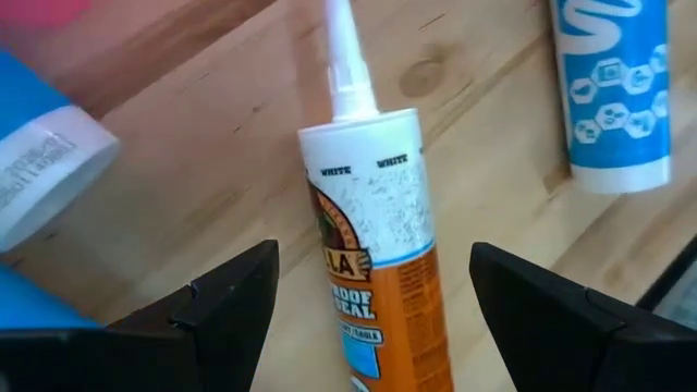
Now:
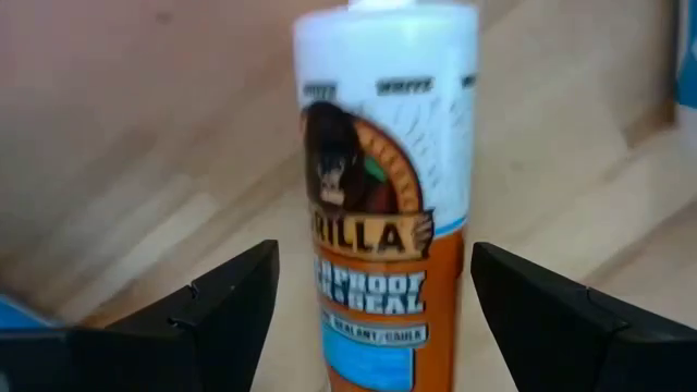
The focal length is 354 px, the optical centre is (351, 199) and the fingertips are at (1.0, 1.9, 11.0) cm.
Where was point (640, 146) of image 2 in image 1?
[555, 191]
